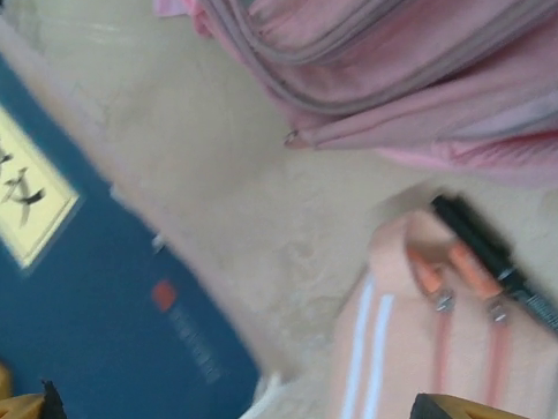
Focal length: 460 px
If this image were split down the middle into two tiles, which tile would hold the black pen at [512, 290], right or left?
Right.
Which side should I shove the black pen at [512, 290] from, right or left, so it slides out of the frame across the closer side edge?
Left.
